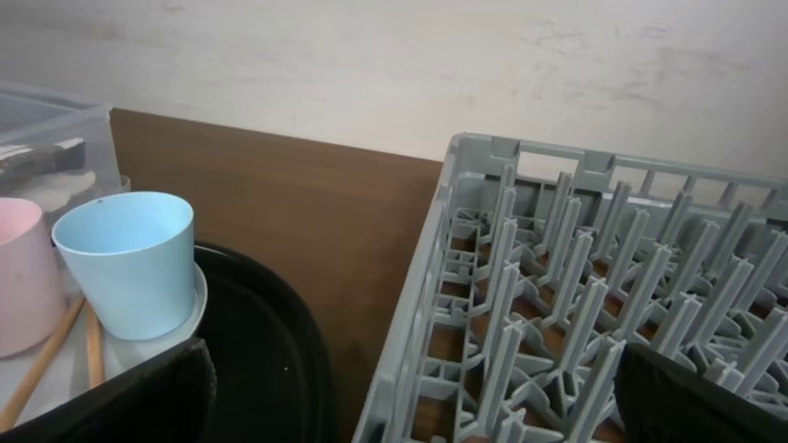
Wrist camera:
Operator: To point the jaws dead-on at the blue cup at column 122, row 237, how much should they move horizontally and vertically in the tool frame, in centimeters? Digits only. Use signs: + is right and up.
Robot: -20.2, -6.8
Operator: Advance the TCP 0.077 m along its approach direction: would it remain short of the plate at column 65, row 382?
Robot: Yes.
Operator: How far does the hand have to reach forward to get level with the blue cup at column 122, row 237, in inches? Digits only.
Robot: 7.2
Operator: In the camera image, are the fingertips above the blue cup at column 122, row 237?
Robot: No.
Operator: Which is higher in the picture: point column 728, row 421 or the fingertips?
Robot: The fingertips.
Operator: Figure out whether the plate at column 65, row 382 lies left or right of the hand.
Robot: left
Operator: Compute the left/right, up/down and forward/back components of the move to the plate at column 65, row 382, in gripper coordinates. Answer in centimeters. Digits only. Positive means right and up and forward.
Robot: -21.9, -13.9, 12.1
